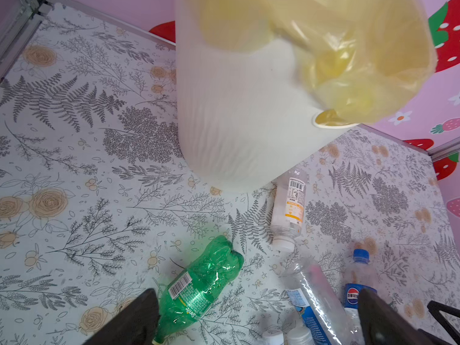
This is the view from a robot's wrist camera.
1. After the wrist spins the camera half a turn around its viewing axis, where would the green Sprite bottle at (200, 289) be relative to the white-labelled bottle at (289, 209): left or right?
right
2. The arm nudges the white-labelled bottle at (289, 209) directly toward the green Sprite bottle at (200, 289). In which image direction does the white-labelled bottle at (289, 209) move, left or right?
left
